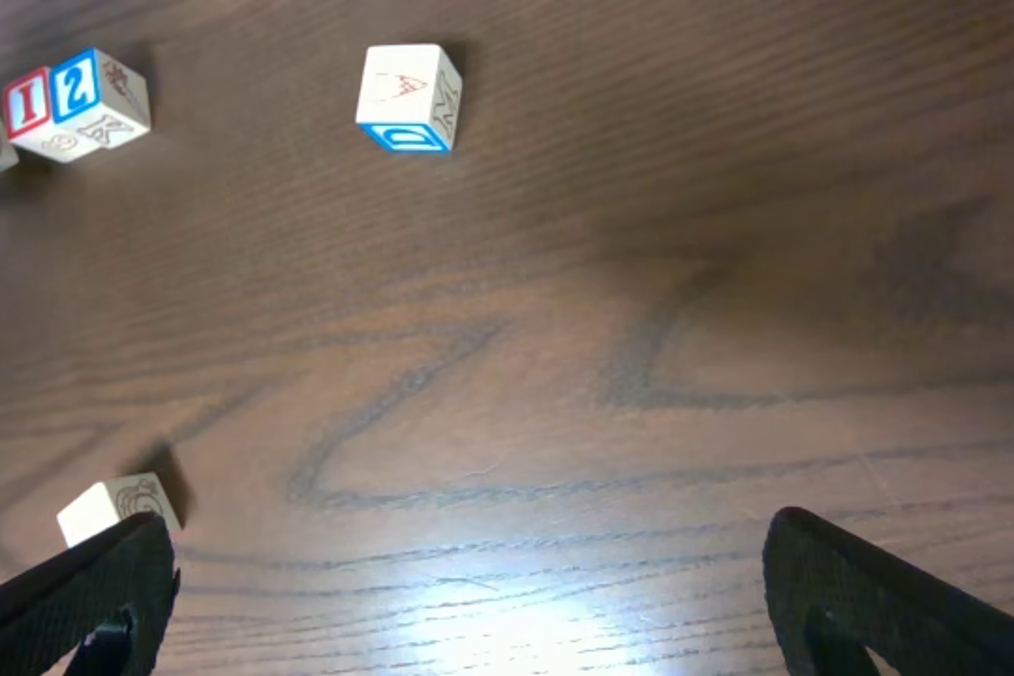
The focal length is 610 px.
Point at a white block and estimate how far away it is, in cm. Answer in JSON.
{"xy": [410, 102], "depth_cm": 22.3}
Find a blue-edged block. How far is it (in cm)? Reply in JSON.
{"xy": [404, 138], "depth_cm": 23.7}
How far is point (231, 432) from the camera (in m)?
0.27
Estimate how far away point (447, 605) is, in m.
0.23
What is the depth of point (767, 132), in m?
0.21
